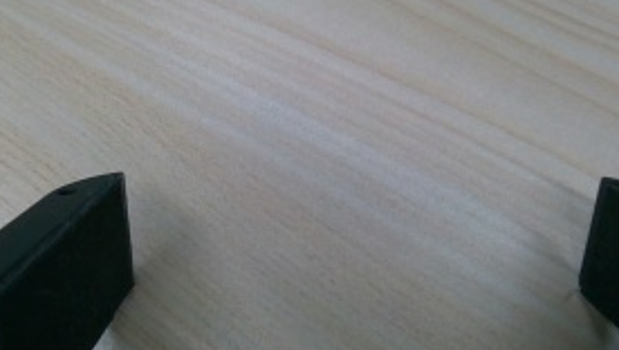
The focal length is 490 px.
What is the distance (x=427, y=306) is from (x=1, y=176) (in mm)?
97

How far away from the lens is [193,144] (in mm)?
112

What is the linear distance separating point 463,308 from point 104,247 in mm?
68

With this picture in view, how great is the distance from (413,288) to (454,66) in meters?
0.058

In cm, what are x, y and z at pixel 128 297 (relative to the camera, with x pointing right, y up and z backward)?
(-3.6, -2.4, -9.8)

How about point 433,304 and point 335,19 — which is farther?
point 335,19

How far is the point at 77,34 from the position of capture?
0.126m

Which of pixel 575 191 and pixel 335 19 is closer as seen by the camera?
pixel 575 191

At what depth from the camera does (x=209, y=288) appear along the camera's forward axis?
0.324ft

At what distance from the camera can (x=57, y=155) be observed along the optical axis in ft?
0.363

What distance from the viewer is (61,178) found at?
0.109m

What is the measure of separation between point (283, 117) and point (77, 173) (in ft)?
0.159

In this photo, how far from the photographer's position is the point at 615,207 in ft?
0.254

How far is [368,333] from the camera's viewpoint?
0.095m

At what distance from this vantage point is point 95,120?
115 mm

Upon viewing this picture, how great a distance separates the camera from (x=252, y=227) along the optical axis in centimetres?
10.4

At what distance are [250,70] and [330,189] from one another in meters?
0.038

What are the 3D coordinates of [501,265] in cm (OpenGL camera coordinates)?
(3.9, -1.9, -10.1)

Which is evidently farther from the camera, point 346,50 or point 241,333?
point 346,50

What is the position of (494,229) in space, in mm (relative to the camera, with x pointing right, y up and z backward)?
(39, -12, -104)

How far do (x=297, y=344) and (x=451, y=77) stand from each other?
0.073 metres
